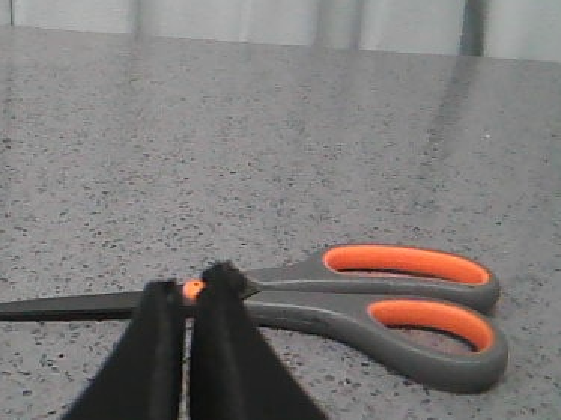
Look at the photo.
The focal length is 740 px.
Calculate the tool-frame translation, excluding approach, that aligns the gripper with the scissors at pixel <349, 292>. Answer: Move 6.3 centimetres to the right and 9.0 centimetres down.
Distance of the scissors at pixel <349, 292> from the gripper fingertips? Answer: Around 18.5 centimetres, I'd say.
